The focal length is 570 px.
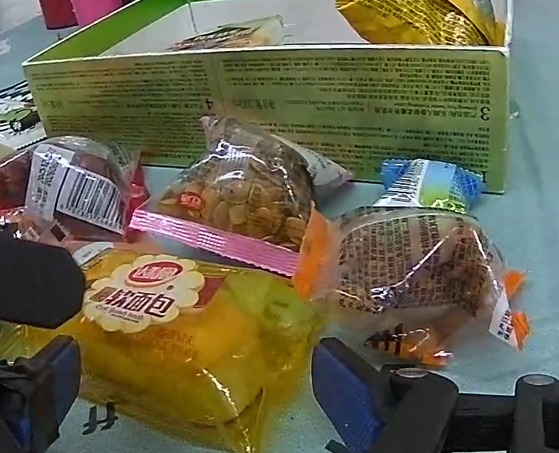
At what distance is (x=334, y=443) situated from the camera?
16.2 centimetres

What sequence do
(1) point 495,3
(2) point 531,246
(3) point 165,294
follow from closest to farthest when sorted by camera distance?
(3) point 165,294 → (2) point 531,246 → (1) point 495,3

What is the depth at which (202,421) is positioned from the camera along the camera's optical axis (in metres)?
0.14

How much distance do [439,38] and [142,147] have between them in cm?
17.6

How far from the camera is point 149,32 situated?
43.5 centimetres

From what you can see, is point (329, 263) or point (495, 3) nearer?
point (329, 263)

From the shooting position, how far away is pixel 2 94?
51.5 cm

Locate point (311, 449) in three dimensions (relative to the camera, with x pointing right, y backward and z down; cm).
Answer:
(1.1, -16.0, 6.5)

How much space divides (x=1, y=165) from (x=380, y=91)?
0.19 metres

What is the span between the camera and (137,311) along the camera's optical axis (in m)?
0.15

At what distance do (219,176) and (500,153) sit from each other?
124mm

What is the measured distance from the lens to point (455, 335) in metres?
0.17

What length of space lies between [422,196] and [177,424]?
0.411 ft

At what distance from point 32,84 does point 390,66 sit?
0.22 meters

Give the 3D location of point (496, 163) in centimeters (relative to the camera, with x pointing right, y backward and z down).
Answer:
(9.8, -24.6, -2.7)

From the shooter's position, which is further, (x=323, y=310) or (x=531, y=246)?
(x=531, y=246)

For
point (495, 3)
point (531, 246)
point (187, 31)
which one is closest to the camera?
point (531, 246)

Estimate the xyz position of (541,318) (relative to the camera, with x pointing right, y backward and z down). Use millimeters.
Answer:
(93, -188, 33)

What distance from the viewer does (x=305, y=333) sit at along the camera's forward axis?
0.16 metres

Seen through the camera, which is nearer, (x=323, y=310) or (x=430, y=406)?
(x=430, y=406)

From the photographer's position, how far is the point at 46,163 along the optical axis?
26.6 cm

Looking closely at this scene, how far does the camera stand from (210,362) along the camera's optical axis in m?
0.14

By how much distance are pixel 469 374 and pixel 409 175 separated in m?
0.09
